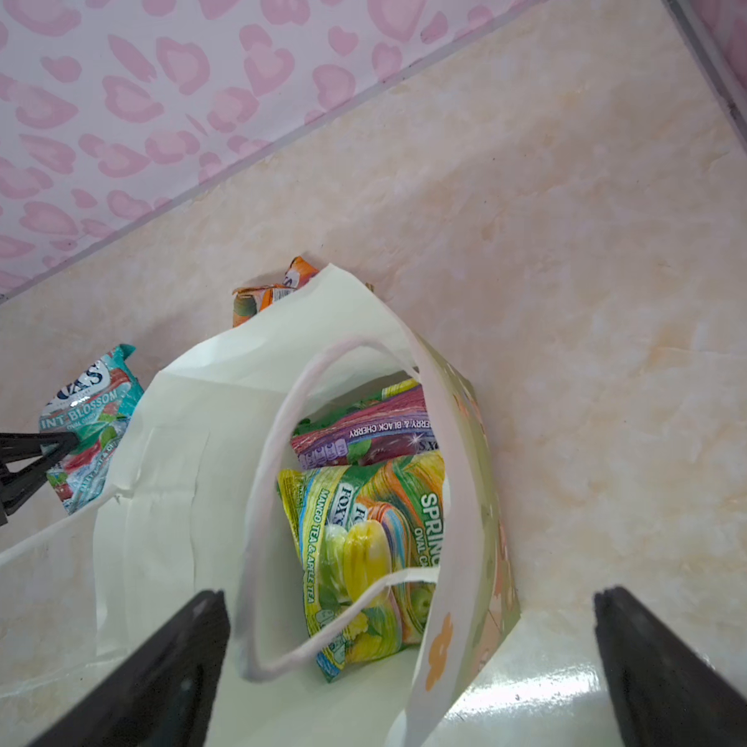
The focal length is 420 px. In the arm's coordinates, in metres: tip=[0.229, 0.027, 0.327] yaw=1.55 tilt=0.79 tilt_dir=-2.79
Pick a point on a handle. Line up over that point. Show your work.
Handle: at (421, 574)
Where the gripper would land: (472, 561)
Gap right in the image ≈ -0.054 m
Gap up in the image ≈ -0.022 m
Image right, in the arm's axes = (cos(yaw), sin(yaw)) = (cos(1.55), sin(1.55)) = (0.021, 1.000)
Image up, in the arm's axes = (-sin(yaw), cos(yaw)) = (-1.000, 0.021)
Move = gap right · image right + gap up · image up = -0.054 · (0.021, 1.000) + (-0.022) · (-1.000, 0.021) = (0.021, -0.054) m
Goal = tip + move = (0.229, 0.027) + (0.021, -0.054) = (0.250, -0.027) m
Length of the move = √(0.021² + (-0.054)²) = 0.058 m
Lined up to begin with (within 0.02 m)? 0.058 ≥ 0.02, so no
